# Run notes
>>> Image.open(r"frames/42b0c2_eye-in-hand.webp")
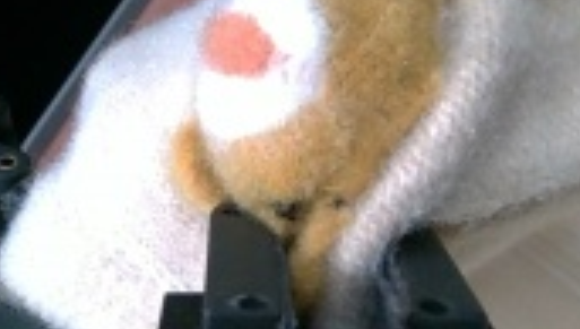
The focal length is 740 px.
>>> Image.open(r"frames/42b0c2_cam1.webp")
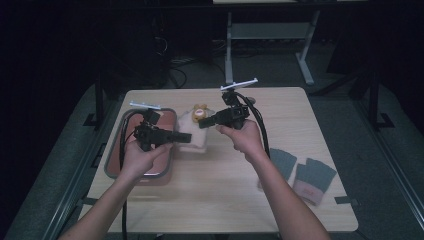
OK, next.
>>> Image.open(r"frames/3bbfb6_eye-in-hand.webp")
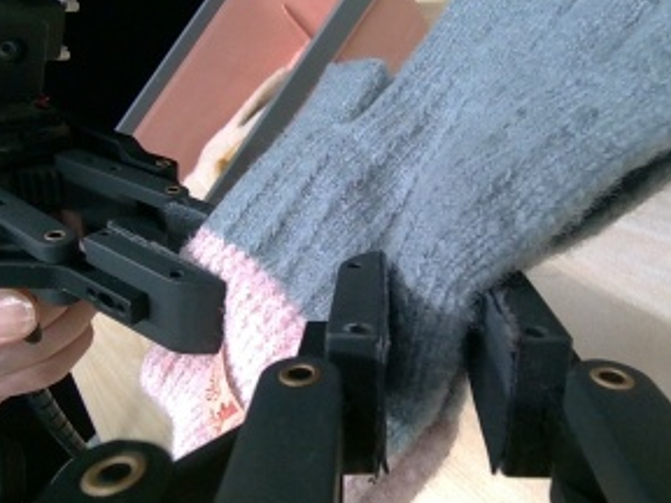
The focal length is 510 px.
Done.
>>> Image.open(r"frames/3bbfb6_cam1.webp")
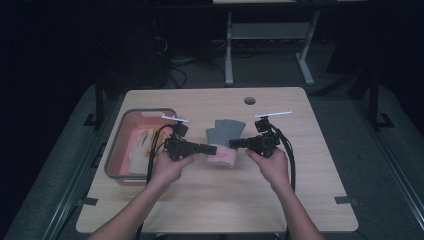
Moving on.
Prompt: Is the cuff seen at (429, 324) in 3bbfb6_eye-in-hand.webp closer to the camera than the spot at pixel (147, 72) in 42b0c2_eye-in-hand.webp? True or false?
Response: true

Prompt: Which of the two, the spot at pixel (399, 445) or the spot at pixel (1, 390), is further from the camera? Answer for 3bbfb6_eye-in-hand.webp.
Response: the spot at pixel (1, 390)

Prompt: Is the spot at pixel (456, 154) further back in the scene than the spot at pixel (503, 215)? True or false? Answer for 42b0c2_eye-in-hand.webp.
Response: false

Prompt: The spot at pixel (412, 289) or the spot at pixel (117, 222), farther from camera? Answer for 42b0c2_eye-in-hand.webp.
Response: the spot at pixel (117, 222)

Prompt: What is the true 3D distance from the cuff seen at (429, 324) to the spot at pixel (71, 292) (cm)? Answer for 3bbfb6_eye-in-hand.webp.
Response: approx. 9.9 centimetres

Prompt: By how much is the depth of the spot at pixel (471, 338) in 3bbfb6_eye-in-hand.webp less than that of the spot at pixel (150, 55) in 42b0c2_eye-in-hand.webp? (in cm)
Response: 4.9 centimetres

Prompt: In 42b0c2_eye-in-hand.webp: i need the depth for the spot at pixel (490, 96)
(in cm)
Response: approx. 9.2 centimetres

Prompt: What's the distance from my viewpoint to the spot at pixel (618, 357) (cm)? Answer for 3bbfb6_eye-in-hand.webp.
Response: approx. 19.4 centimetres

